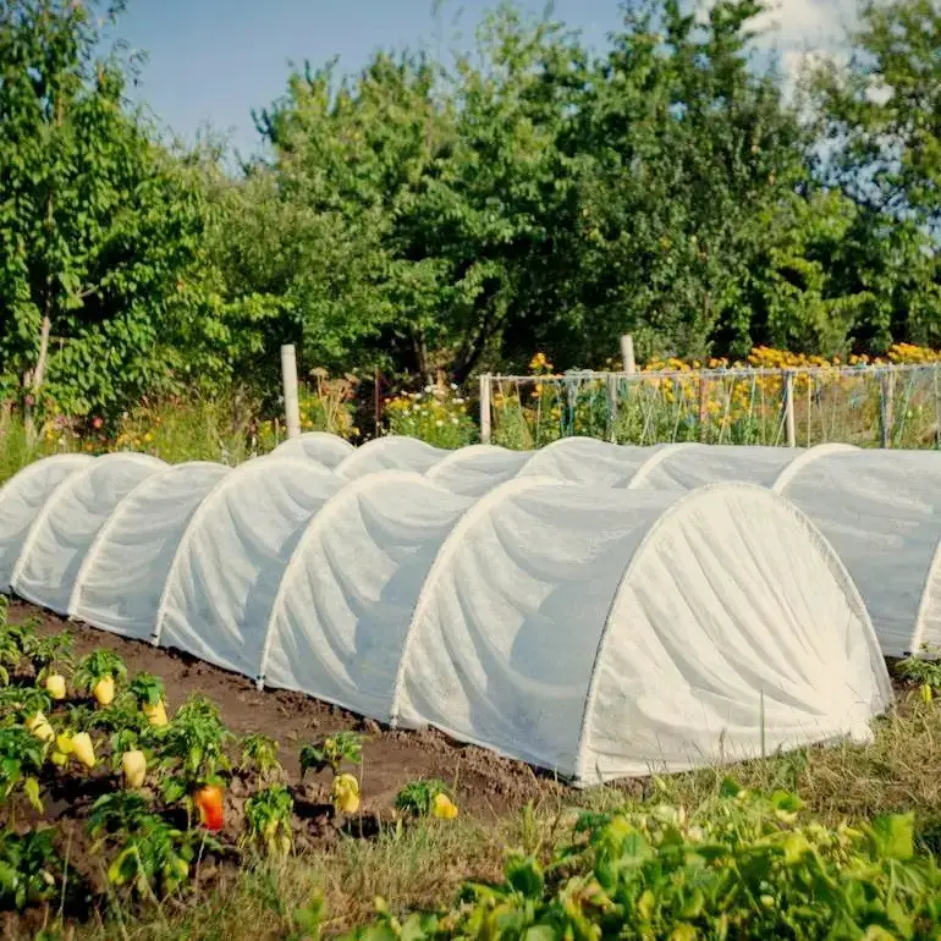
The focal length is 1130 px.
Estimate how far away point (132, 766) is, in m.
4.445
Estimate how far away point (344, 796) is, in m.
4.672
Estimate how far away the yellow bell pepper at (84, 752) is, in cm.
473.4
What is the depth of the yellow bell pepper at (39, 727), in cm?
493.4
